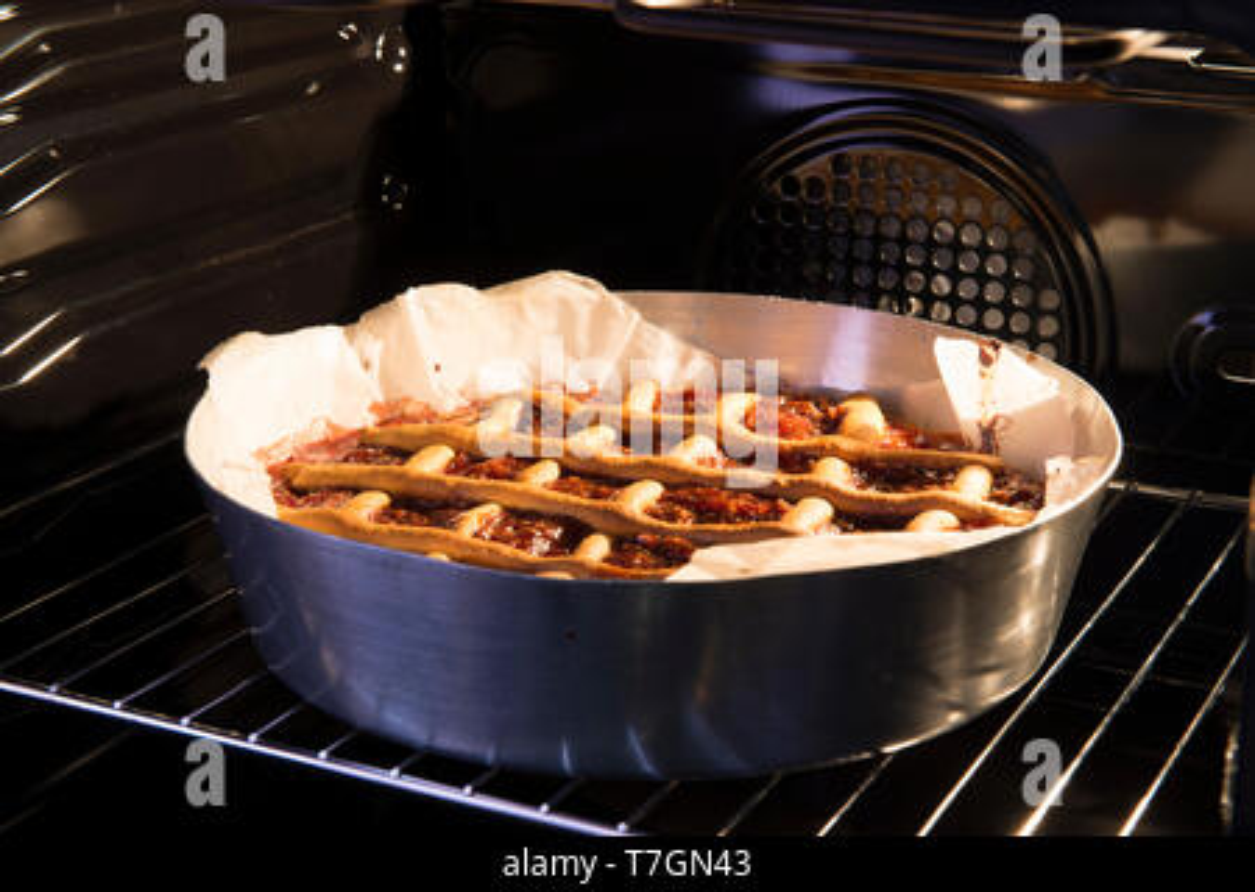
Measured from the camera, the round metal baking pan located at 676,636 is 66.4 centimetres away.
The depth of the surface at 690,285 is 90.9 centimetres.
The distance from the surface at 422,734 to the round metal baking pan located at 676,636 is 8.8 centimetres.
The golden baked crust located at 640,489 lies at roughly 80.2 centimetres from the camera.
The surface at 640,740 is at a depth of 68.3 centimetres.
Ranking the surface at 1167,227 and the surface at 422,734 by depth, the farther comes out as the surface at 1167,227.
